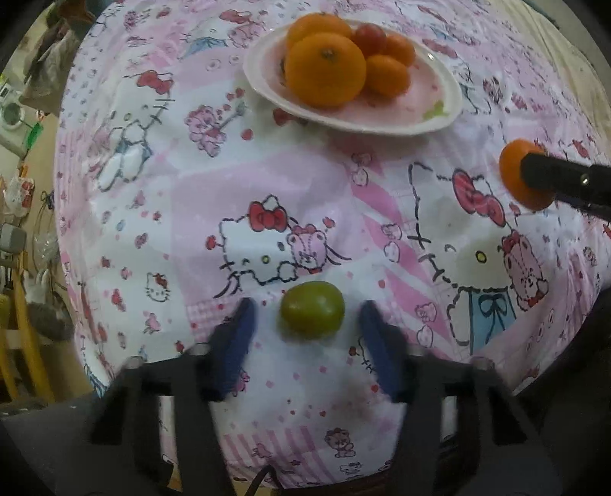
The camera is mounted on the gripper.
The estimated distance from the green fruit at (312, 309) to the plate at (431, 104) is 197 millimetres.
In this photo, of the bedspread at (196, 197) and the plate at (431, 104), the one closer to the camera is the bedspread.
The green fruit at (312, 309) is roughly 31 millimetres across.
